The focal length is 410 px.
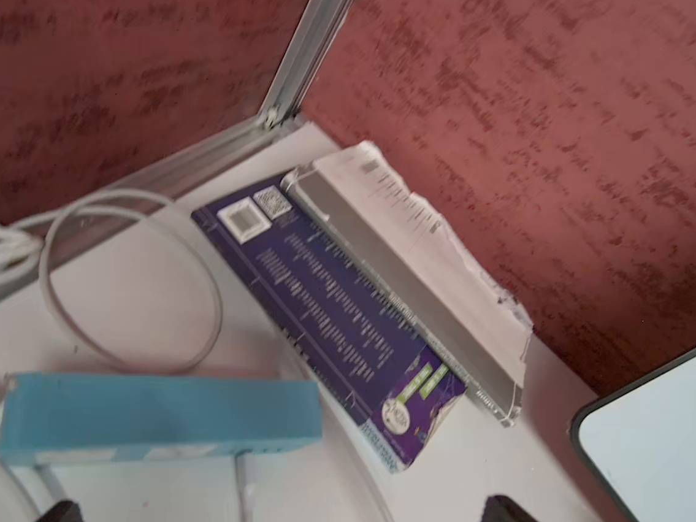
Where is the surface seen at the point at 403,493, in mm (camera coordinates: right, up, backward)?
(37, -156, -297)

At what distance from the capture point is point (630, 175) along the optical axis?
1.440 feet

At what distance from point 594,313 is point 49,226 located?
54.7cm

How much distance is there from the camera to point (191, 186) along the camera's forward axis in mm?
367

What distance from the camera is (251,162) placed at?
433 millimetres

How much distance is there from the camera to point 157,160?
367 millimetres

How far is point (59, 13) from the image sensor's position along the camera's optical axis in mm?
195

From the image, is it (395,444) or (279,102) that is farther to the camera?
(279,102)

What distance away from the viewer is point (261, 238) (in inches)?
12.53

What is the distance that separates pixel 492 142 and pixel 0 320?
0.465m

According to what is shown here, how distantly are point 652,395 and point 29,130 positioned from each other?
451 mm

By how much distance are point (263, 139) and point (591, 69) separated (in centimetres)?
31.8

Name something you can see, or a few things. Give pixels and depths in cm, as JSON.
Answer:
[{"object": "blue plug box", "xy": [158, 422], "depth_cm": 19.3}]

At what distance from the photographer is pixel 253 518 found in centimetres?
22.9

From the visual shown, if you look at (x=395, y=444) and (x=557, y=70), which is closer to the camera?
(x=395, y=444)

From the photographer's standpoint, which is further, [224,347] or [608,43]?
[608,43]

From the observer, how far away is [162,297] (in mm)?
275

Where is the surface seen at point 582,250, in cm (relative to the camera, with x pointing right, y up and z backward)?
(24.3, 0.9, -48.8)
